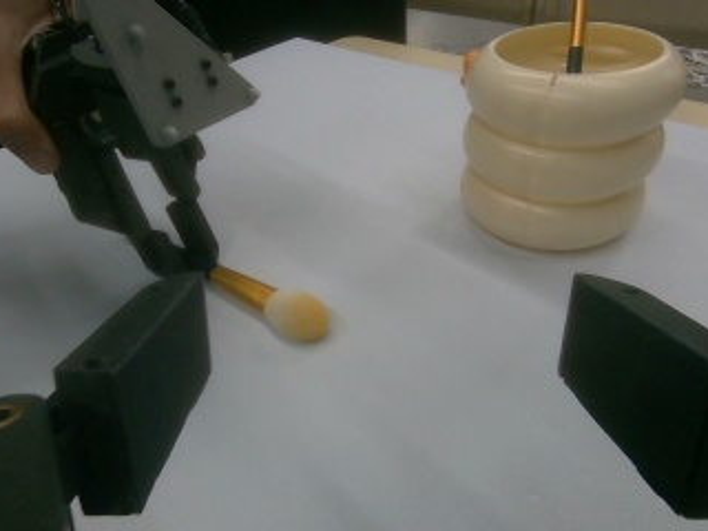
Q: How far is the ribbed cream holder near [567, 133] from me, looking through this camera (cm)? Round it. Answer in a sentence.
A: The photo places the ribbed cream holder near [567, 133] at a depth of 22 centimetres.
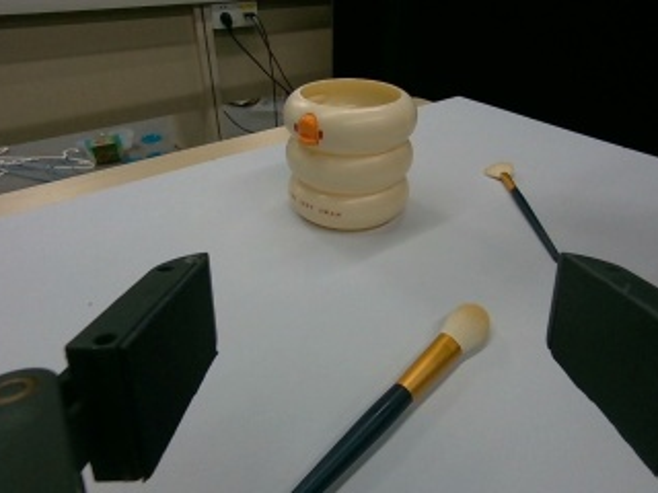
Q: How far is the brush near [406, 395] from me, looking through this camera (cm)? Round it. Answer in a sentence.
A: The photo places the brush near [406, 395] at a depth of 22 centimetres.
